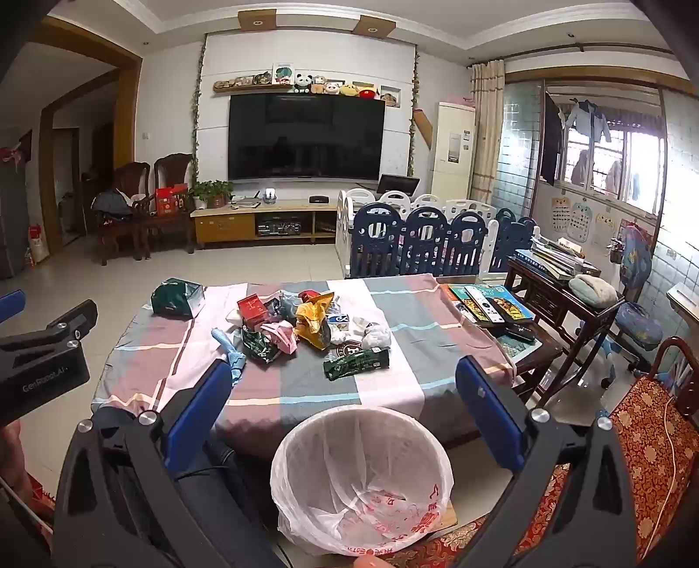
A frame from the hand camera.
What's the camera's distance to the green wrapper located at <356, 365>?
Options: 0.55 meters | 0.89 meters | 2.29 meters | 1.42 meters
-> 0.55 meters
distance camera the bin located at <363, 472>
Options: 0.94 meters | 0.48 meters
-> 0.48 meters
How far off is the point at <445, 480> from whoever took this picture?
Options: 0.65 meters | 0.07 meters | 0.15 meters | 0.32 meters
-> 0.32 meters
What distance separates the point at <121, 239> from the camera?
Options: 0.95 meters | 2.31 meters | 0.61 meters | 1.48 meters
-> 2.31 meters
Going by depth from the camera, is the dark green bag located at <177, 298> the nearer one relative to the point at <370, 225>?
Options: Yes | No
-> Yes
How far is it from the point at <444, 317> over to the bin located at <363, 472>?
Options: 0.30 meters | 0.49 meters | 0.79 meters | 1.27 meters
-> 0.49 meters
